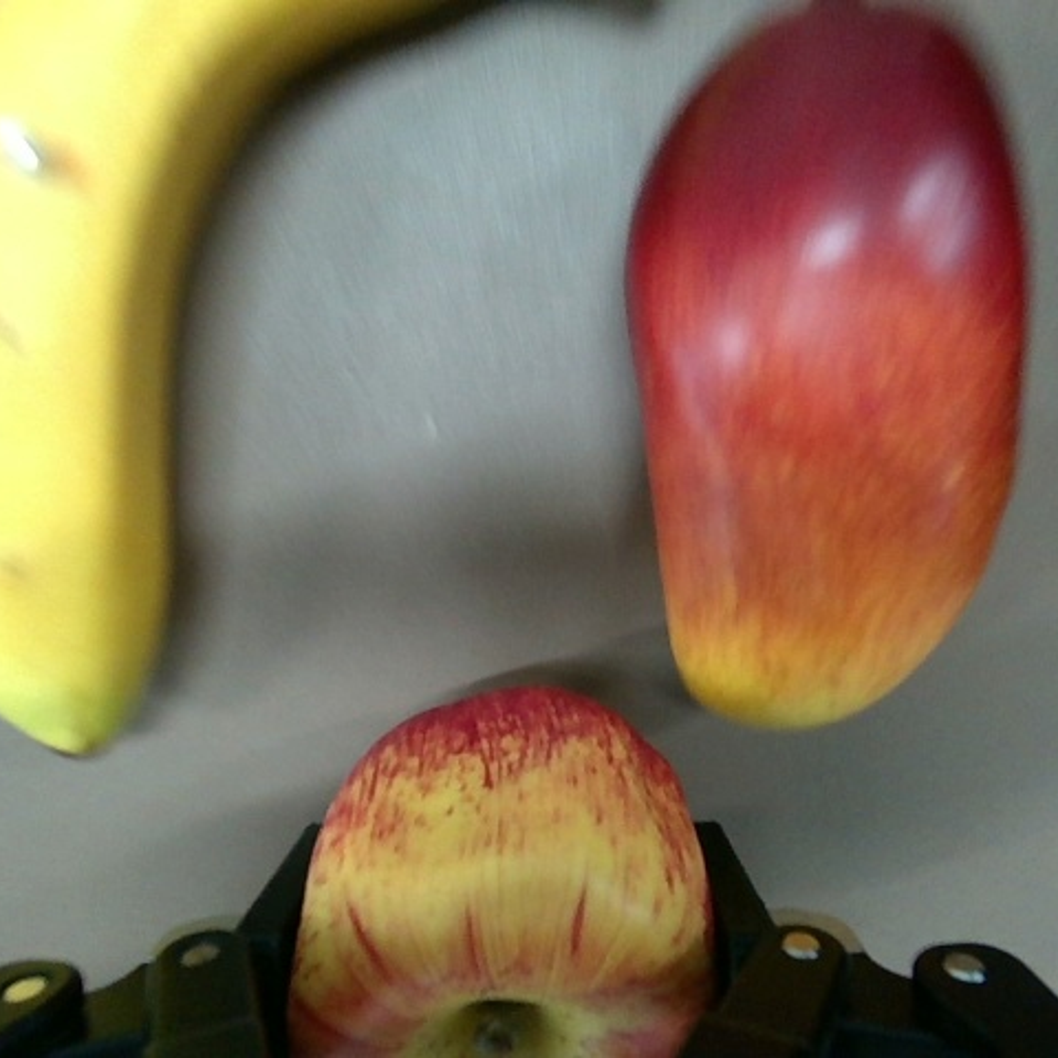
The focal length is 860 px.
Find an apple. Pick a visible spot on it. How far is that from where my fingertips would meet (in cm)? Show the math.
Where the fingertips would meet: at (517, 861), depth ≈ 16.4 cm
Apple: at (829, 375), depth ≈ 12.1 cm
Forward = object depth - fingertip depth = 12.1 - 16.4 = -4.3 cm
Right of the fingertips ≈ 4.7 cm
Down from the fingertips ≈ -8.5 cm
Total distance = √(forward² + right² + down²) = √((-4.3)² + 4.7² + (-8.5)²) = 10.6 cm
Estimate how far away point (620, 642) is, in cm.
18.4
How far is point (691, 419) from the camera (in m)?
0.133
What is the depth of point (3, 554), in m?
0.140
